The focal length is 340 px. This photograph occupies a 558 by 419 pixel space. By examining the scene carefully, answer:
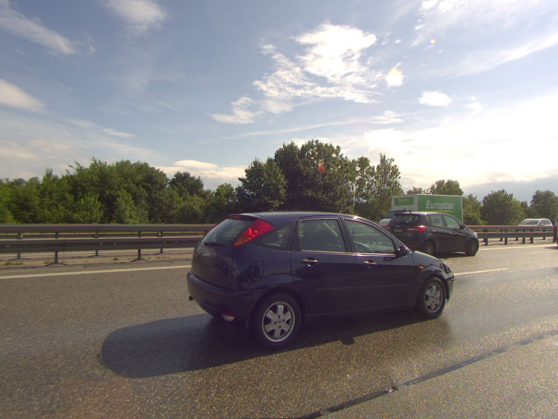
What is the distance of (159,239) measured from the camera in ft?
33.1

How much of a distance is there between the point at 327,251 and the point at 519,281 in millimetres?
6277

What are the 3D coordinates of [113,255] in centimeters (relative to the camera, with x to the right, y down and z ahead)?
(-495, 131, 1028)

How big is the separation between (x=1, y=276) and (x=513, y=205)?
8939 cm

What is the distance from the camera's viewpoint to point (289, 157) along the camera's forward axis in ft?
151

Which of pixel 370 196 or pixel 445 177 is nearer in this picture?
pixel 370 196

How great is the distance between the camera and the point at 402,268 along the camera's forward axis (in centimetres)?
469

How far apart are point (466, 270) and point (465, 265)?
3.61ft

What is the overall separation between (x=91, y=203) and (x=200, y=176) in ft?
99.7

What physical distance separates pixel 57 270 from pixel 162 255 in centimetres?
521

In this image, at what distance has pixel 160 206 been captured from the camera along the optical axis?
57042 millimetres

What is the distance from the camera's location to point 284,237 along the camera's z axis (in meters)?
4.96

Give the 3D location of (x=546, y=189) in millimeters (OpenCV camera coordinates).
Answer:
(62071, -4550, 79573)

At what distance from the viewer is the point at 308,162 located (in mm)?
45690

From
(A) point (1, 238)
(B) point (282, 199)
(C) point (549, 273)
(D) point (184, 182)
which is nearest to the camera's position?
(A) point (1, 238)

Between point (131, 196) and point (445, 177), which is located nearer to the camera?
point (131, 196)

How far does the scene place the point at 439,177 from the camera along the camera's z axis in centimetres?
6707

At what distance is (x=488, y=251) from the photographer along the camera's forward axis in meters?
13.9

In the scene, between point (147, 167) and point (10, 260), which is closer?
point (10, 260)

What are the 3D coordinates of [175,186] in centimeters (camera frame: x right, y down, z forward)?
(-2069, -436, 6848)

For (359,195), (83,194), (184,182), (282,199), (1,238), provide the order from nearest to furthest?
1. (1,238)
2. (282,199)
3. (83,194)
4. (359,195)
5. (184,182)

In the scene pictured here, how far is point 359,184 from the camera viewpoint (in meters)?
52.0

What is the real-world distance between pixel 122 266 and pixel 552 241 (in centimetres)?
2138
